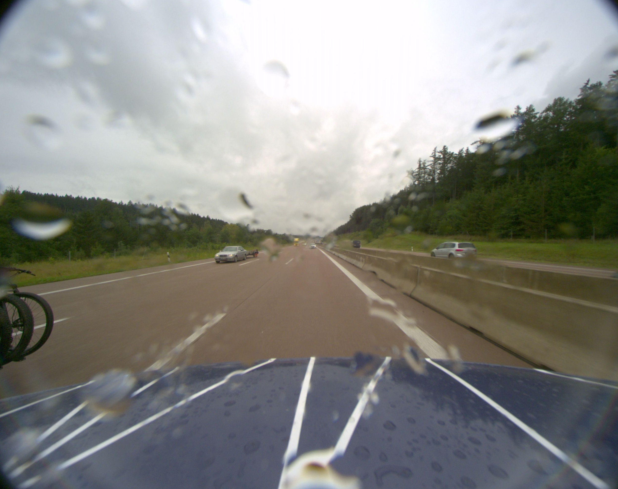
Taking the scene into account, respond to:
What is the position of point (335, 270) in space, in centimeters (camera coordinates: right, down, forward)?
(154, 149, 1264)

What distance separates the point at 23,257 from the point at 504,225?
244ft

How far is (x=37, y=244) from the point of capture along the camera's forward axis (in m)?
31.6

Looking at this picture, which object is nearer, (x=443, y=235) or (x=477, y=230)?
(x=477, y=230)

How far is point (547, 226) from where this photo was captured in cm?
3368

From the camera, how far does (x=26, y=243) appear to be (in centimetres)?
3154

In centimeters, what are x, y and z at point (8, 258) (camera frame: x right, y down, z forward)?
(-3873, 181, 2971)

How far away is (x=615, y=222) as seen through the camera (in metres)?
24.6

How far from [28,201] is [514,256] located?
2516 inches

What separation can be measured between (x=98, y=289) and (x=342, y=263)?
13.4m

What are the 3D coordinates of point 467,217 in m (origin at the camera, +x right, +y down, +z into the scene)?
(36.03, -6.09, 50.28)

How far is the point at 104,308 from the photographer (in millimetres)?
6420

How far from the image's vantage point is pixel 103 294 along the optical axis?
8.43m

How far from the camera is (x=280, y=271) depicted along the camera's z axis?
43.1 ft

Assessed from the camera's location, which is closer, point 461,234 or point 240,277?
point 240,277

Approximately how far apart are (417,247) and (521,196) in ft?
69.0

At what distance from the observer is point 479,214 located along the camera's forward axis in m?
48.1

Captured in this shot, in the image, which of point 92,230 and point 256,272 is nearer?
point 256,272

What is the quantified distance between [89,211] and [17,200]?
25.2m

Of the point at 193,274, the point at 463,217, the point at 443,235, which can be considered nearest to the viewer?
the point at 193,274

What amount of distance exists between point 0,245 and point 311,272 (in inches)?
1711

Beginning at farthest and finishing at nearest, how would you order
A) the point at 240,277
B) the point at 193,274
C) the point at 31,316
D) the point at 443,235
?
the point at 443,235
the point at 193,274
the point at 240,277
the point at 31,316

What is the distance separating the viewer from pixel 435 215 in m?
68.6
